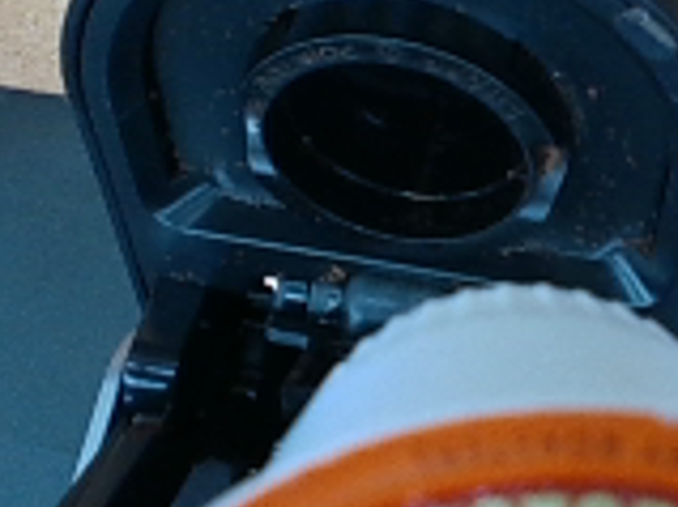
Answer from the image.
Question: Distance of the spot at pixel x=509, y=108 from the lens?
Answer: 21.1 centimeters

Question: I need the actual distance from the spot at pixel x=223, y=125 to the spot at pixel x=599, y=210, not the on-screen one.
Answer: 7.2 centimeters

Question: If I'm looking through this camera, how far away is the spot at pixel x=599, y=210?
Answer: 23.8 centimeters

Question: I need to know: is the spot at pixel x=475, y=210 over 37 centimeters from the camera?
Answer: no

Question: Depth estimate for the spot at pixel x=125, y=483, please.
Answer: 25.7 centimeters

